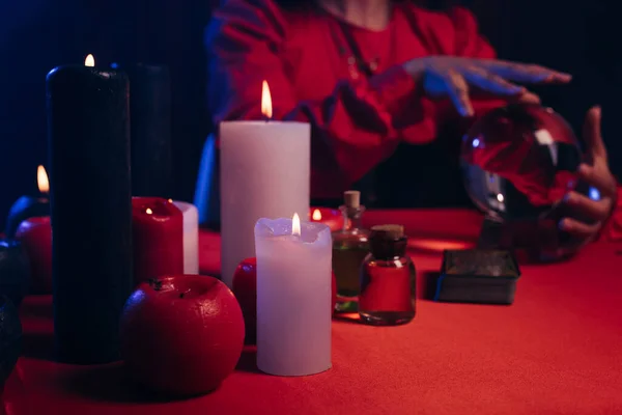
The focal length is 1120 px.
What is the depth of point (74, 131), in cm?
84.9
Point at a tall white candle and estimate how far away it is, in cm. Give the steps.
Location: (259, 180)
Edges: (226, 283), (265, 88)
Apparent size = sqrt((265 - 226)**2 + (283 - 88)**2) = 199 px
Real size ~ 17.9 cm
Depth = focal length * real size / apparent size = 1120 * 17.9 / 199 = 100.7 cm
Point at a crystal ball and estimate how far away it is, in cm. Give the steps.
Location: (519, 162)
Edges: (469, 193), (571, 130)
Apparent size = sqrt((571 - 469)**2 + (193 - 130)**2) = 120 px
Real size ~ 12.6 cm
Depth = focal length * real size / apparent size = 1120 * 12.6 / 120 = 117.6 cm
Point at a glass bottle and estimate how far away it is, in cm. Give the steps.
Location: (349, 252)
Edges: (345, 311), (354, 191)
Apparent size = sqrt((354 - 345)**2 + (311 - 191)**2) = 120 px
Real size ~ 10.9 cm
Depth = focal length * real size / apparent size = 1120 * 10.9 / 120 = 101.7 cm
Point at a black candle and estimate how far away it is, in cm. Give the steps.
Location: (88, 210)
Edges: (88, 66), (90, 363)
Apparent size = sqrt((90 - 88)**2 + (363 - 66)**2) = 297 px
Real size ~ 22.7 cm
Depth = focal length * real size / apparent size = 1120 * 22.7 / 297 = 85.6 cm
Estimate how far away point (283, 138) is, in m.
1.01
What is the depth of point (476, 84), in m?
1.38
